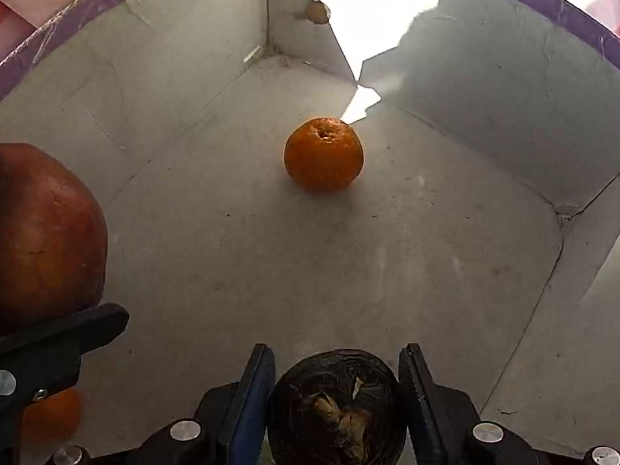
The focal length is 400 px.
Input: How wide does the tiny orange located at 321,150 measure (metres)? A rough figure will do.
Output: about 0.04 m
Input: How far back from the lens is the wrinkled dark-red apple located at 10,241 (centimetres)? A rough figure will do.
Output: about 8 cm
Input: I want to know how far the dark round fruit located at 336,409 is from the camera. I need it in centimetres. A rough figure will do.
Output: about 10 cm
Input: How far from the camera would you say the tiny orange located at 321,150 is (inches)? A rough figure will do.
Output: about 8 in
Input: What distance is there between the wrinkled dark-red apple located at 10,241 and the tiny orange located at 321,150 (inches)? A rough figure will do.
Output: about 6 in
